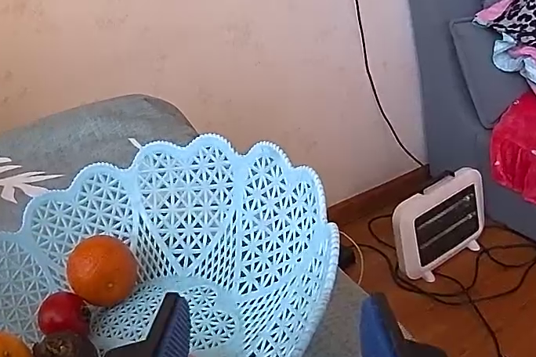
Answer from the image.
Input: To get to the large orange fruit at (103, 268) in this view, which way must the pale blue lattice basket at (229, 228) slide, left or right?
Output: left
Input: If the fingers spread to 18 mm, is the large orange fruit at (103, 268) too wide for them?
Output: yes
